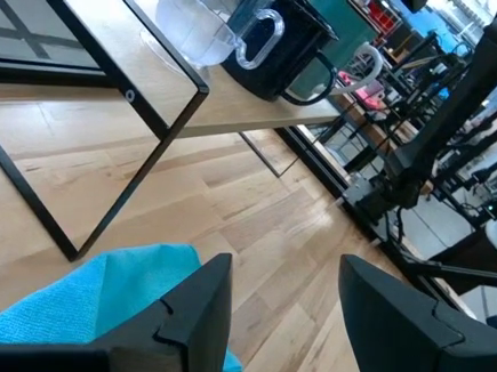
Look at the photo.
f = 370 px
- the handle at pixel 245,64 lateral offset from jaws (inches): 0.8 to the left
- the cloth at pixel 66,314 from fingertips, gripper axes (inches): 5.1 to the left, then 3.3 down, then 3.8 forward
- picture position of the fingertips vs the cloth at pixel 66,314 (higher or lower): higher
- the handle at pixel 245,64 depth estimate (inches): 11.4
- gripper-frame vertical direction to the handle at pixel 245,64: up
